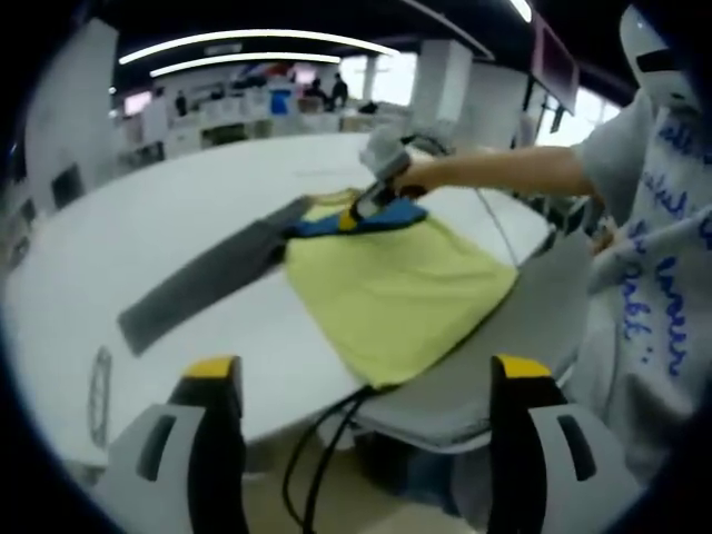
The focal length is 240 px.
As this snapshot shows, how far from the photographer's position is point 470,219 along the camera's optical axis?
0.568 m

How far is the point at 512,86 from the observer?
277.8 cm

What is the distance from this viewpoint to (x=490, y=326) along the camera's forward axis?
11.46 inches

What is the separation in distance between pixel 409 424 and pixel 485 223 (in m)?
0.586

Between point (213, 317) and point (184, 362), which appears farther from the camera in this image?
point (213, 317)

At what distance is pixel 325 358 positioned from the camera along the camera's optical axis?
0.797 ft

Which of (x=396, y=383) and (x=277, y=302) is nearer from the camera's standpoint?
(x=396, y=383)

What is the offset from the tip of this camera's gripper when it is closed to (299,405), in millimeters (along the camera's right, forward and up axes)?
(-61, 71, -91)

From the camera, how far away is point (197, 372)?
0.074m

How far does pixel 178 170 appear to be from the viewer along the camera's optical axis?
63.1 centimetres

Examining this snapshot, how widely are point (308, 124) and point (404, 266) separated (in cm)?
239.5

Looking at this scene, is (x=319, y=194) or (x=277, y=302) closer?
(x=277, y=302)

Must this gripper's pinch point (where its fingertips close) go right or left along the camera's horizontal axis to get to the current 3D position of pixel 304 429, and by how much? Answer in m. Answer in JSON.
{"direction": "left", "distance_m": 0.055}

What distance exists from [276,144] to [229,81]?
18.207 ft

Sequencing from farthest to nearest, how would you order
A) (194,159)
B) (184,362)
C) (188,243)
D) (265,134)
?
(265,134)
(194,159)
(188,243)
(184,362)

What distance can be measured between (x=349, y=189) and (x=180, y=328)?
493mm

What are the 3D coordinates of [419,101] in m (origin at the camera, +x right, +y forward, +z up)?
(1.101, 3.839, 3.163)

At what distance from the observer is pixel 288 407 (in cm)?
19.1

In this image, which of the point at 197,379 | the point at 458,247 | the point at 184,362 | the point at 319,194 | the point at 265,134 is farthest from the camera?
the point at 265,134

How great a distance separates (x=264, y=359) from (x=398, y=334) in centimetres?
16.1

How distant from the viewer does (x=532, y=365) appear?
0.272ft

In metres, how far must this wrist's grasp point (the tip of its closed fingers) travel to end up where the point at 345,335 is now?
0.150

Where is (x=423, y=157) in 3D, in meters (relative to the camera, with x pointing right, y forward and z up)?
(0.280, 1.030, 0.494)

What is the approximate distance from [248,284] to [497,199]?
83.1cm

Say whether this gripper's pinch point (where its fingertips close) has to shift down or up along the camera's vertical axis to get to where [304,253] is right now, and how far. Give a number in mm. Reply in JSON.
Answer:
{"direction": "up", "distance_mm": 63}

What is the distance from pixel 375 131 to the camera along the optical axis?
31.4cm

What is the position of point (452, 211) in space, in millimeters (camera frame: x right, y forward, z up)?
(232, 589, 130)
